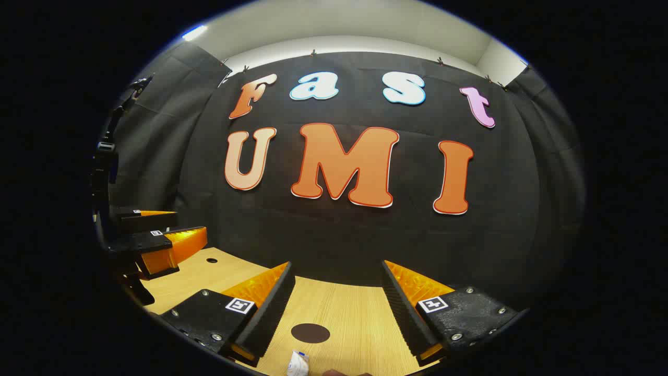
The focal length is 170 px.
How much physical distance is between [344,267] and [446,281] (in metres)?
0.433

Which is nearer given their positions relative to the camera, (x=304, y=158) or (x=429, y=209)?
(x=429, y=209)

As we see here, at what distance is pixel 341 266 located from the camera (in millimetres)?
542

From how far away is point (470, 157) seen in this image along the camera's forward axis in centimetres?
44.9

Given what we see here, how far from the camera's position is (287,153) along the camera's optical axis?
1.891 ft

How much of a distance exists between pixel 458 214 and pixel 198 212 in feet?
3.717

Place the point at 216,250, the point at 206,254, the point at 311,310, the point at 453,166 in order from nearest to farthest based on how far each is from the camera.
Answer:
the point at 311,310 → the point at 453,166 → the point at 206,254 → the point at 216,250

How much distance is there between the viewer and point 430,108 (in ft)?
1.587

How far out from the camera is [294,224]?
56.9cm

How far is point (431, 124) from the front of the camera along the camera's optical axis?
48.3cm

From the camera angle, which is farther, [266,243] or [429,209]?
[266,243]

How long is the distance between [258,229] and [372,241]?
0.439 m

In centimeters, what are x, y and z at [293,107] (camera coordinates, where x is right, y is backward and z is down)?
(-17.7, -58.7, -39.7)

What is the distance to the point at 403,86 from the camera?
0.506 meters

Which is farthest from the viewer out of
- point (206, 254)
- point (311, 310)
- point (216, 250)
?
point (216, 250)

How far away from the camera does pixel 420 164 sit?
48.7cm

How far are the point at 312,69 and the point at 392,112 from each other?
0.480 metres

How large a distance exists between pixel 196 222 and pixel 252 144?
1.763ft

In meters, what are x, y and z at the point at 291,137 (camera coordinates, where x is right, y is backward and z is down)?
(-0.167, -0.575, -0.237)

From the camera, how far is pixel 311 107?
1.873ft

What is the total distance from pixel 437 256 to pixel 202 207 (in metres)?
1.055

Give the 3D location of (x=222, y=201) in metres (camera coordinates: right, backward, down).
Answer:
(-0.530, -0.644, 0.044)

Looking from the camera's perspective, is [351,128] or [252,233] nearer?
[351,128]
